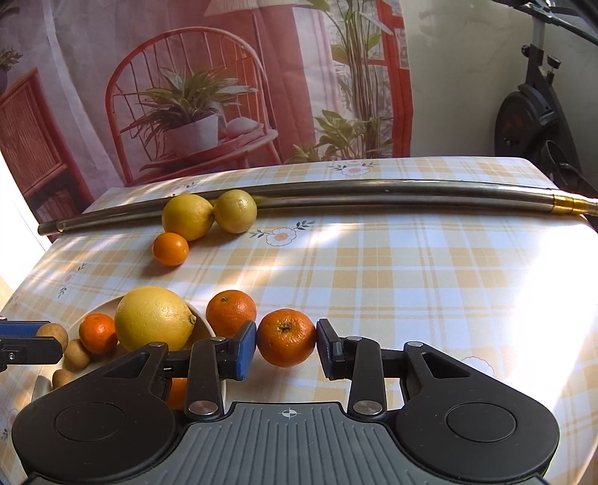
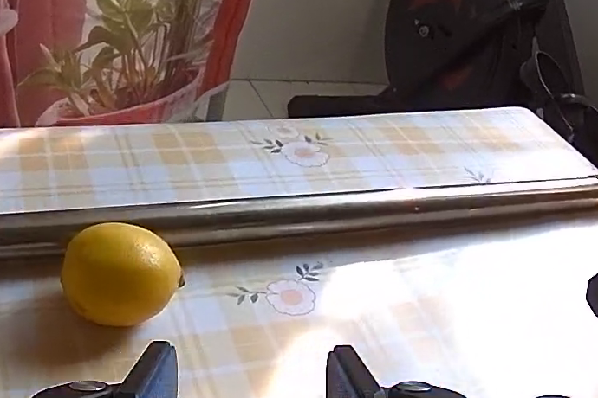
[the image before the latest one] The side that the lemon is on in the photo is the left.
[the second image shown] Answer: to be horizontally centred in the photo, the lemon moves right.
